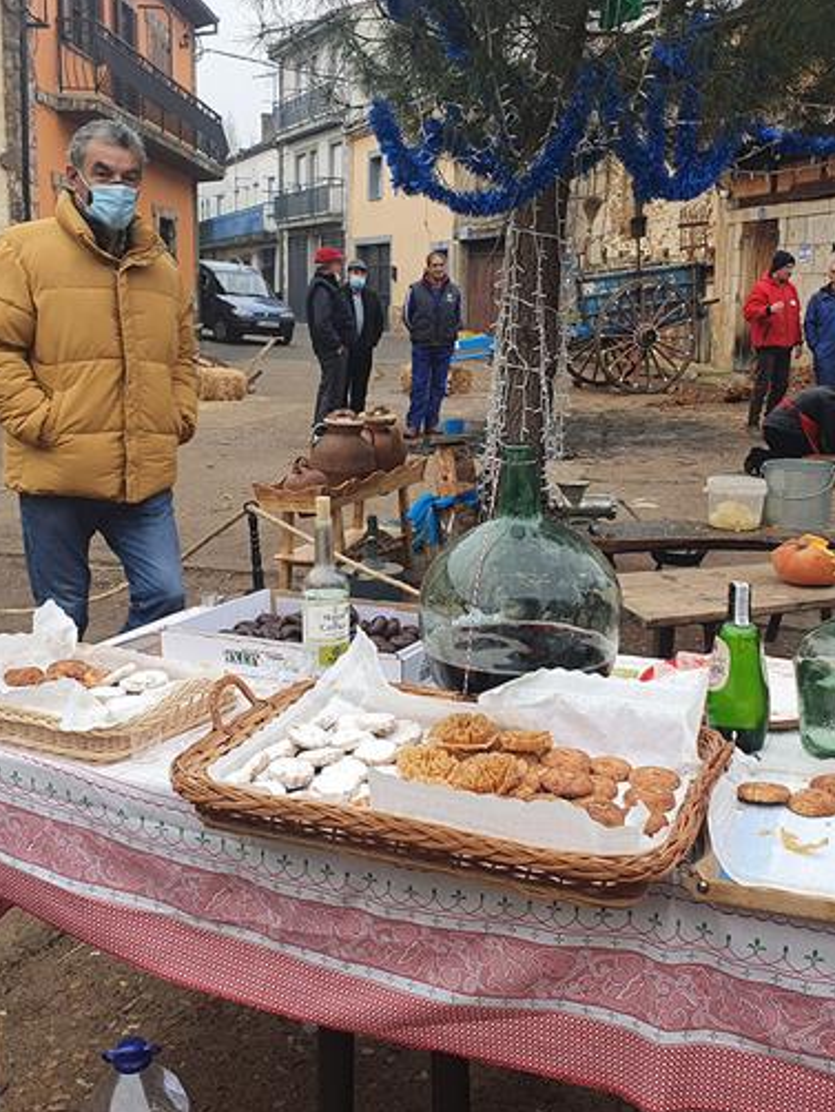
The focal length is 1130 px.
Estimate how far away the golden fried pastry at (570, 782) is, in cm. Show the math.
Opposite edges: (539, 780), (593, 789)
True span: about 6.7 cm
Apparent span = sqrt((593 - 539)^2 + (789 - 780)^2) = 55 px
Depth = focal length * true span / apparent span = 1130 * 6.7 / 55 = 137.7 cm
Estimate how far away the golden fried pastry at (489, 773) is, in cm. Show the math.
Opposite edges: (449, 775), (521, 775)
True span: about 8.9 cm
Apparent span = 521 - 449 = 72 px
Depth = focal length * true span / apparent span = 1130 * 8.9 / 72 = 139.7 cm
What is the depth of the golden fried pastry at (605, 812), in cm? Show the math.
Opposite edges: (578, 803), (625, 816)
True span: about 5.6 cm
Apparent span = sqrt((625 - 578)^2 + (816 - 803)^2) = 49 px
Depth = focal length * true span / apparent span = 1130 * 5.6 / 49 = 129.1 cm
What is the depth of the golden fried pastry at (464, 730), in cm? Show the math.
Opposite edges: (427, 734), (500, 733)
True span: about 9.8 cm
Apparent span = sqrt((500 - 427)^2 + (734 - 733)^2) = 73 px
Depth = focal length * true span / apparent span = 1130 * 9.8 / 73 = 151.7 cm
